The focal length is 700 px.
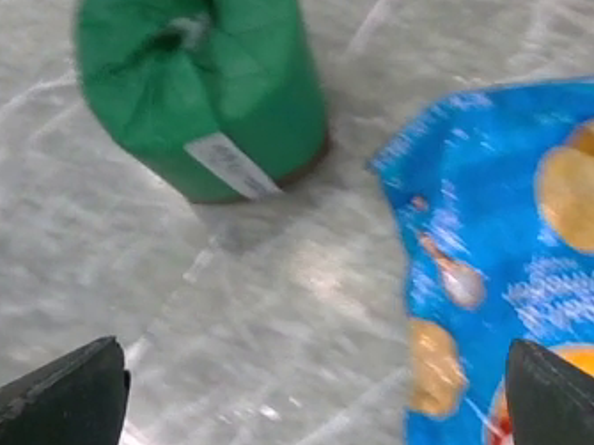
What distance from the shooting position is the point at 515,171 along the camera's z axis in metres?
0.359

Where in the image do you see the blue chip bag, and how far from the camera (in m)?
[577, 304], 0.339 m

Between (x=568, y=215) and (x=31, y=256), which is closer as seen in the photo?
(x=568, y=215)

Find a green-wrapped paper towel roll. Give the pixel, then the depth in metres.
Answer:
(201, 54), 0.321 metres

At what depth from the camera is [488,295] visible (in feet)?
1.138

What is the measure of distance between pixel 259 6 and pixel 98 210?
0.178 meters

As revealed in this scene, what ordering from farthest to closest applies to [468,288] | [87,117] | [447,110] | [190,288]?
1. [87,117]
2. [190,288]
3. [447,110]
4. [468,288]

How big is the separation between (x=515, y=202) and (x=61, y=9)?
0.326 meters

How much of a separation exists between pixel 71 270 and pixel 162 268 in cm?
5.7

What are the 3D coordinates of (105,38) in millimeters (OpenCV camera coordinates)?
(-86, -83, 326)

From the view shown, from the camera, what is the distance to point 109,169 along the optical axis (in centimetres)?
44.3

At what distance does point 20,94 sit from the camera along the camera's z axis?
1.541ft

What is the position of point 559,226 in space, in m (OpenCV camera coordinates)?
(0.135, 0.002, 0.351)

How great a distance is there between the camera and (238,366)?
394 millimetres

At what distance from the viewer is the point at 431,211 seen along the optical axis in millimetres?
367

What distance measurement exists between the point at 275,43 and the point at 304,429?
0.203 metres

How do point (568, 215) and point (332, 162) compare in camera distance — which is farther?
point (332, 162)

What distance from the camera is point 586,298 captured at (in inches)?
13.35

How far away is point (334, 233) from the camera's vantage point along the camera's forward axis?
1.338 ft
